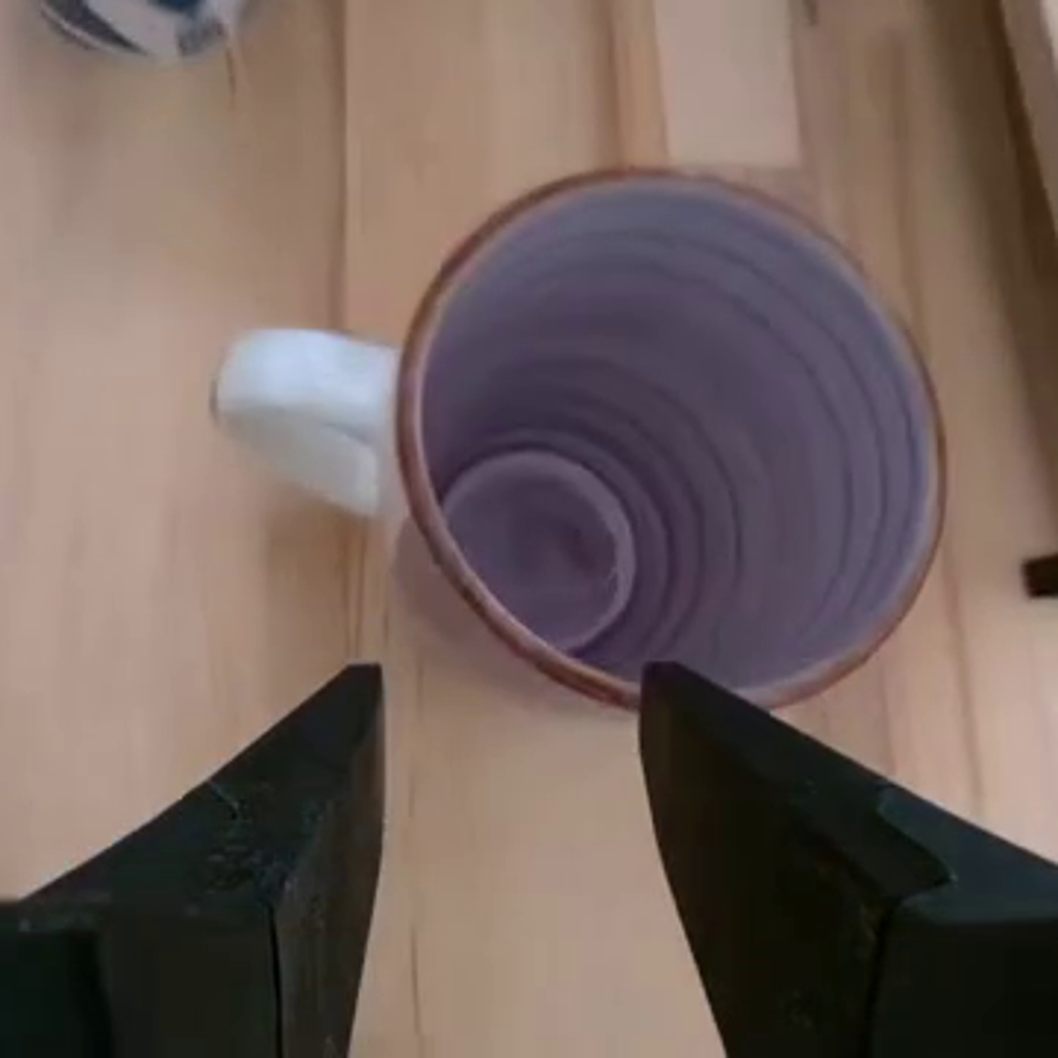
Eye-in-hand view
Planning a pinch grasp on the mug at (x=680, y=468): how wide is it?
Answer:
8.3 centimeters.
